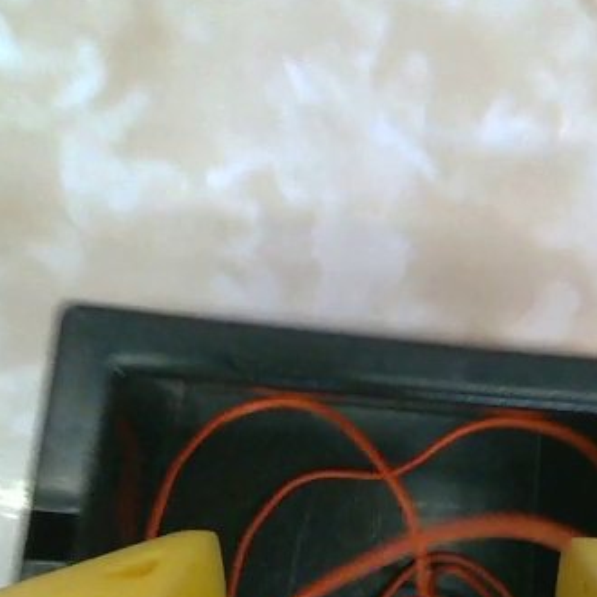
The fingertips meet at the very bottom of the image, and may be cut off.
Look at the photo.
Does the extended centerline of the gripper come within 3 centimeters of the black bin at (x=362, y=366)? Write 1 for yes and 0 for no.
1
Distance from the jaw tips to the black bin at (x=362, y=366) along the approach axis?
0.031 meters.
